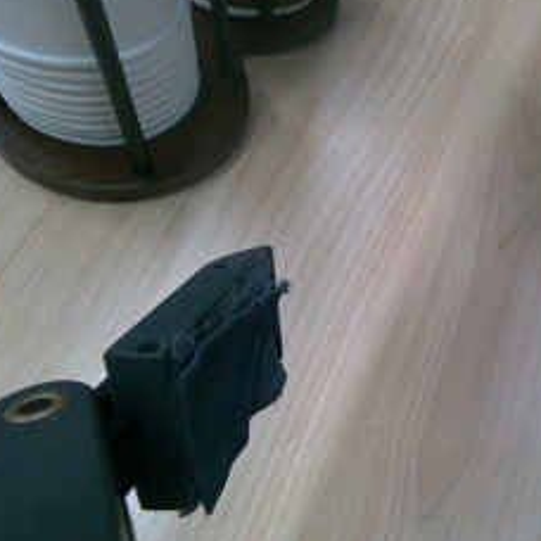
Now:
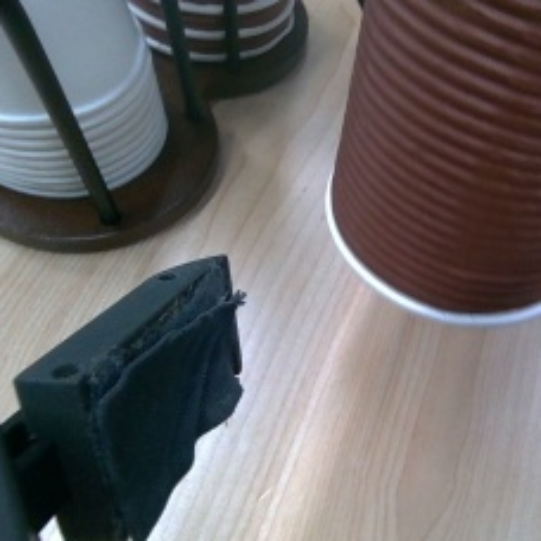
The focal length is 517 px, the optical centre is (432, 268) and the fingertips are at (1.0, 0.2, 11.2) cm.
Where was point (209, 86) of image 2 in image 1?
[241, 41]
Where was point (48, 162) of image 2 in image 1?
[86, 108]
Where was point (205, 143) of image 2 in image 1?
[236, 99]
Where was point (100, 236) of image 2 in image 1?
[133, 186]
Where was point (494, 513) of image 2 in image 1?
[511, 478]
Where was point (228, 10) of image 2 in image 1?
out of view
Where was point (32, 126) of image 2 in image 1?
[74, 70]
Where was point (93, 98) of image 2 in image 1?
[133, 45]
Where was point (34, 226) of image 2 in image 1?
[68, 173]
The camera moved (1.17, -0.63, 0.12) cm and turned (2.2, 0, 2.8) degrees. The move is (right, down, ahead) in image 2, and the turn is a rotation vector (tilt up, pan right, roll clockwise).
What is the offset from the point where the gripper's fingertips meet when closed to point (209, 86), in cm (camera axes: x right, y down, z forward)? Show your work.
Same point in image 1: (241, 41)
Lens distortion: small
Without the rotation = (241, 41) rotated by (-2.2, 0, -2.8) degrees = (234, 74)
Shift in x = 234 - 209 = 25 px
Pixels from centre = 234 - 432 = -198 px
Depth = (focal length × move right - pixels from centre × move ahead) / shift = (517 × 1.17 - (-198) × 0.12) / 25 = (604.89 - (-23.76)) / 25 = 628.65 / 25 = 25.1 cm
Right of the camera = (x - centre x) × depth / focal length = (209 - 432) × 25.1 / 517 = -10.8 cm
Down from the camera = (y - centre y) × depth / focal length = (86 - 268) × 25.1 / 517 = -8.8 cm
Offset = (right, down, depth) - fingertips = (-10.8, -8.8, 25.1) - (1.0, 0.2, 11.2) = (-11.8, -9.0, 13.9) cm
Would closing now pinch that exact spot? no
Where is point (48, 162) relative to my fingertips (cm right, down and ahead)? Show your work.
Same point in image 1: (86, 108)
Lens distortion: small
Without the rotation = (86, 108) rotated by (-2.2, 0, -2.8) degrees = (83, 146)
Shift in x = 83 - 48 = 35 px
Pixels from centre = 83 - 432 = -349 px
Depth = (focal length × move right - pixels from centre × move ahead) / shift = (517 × 1.17 - (-349) × 0.12) / 35 = (604.89 - (-41.88)) / 35 = 646.77 / 35 = 18.5 cm
Right of the camera ≈ -13.9 cm
Down from the camera ≈ -3.8 cm
Offset = (right, down, depth) - fingertips = (-13.9, -3.8, 18.5) - (1.0, 0.2, 11.2) = (-14.9, -4.0, 7.3) cm
Would closing now pinch that exact spot? no
